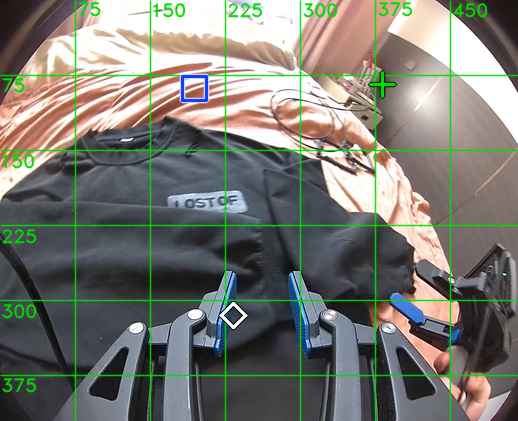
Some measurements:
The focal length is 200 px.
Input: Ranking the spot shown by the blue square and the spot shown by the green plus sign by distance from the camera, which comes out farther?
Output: the spot shown by the green plus sign
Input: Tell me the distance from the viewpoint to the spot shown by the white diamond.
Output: approx. 168 mm
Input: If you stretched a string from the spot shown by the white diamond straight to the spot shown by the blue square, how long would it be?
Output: approx. 409 mm
